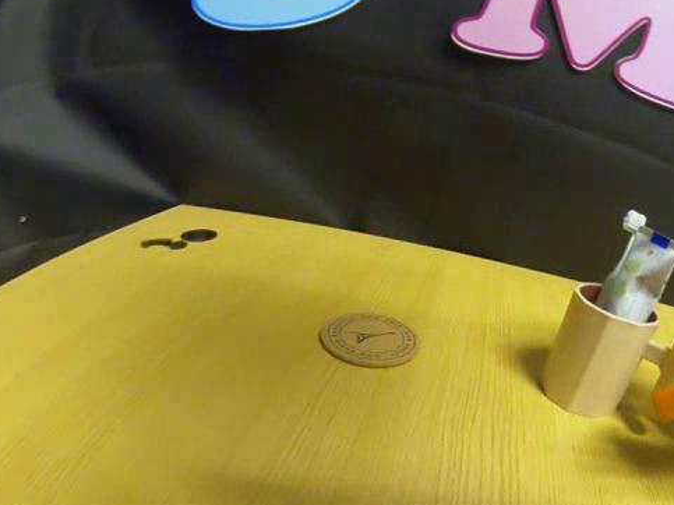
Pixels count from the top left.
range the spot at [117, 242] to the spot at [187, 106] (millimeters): 248
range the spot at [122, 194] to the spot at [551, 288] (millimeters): 710
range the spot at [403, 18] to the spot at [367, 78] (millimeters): 106
